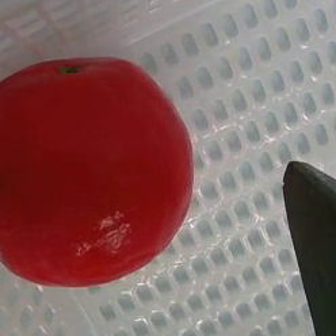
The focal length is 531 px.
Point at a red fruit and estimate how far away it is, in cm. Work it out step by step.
Pixel: (79, 170)
Edge pixels: (80, 59), (80, 286)
Span in the image = 286 - 59 = 227 px
Real span ≈ 6.8 cm
Depth = focal length · real span / span in the image = 531 · 6.8 / 227 = 15.9 cm
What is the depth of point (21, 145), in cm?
14.8
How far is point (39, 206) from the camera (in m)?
0.15
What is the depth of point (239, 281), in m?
0.24
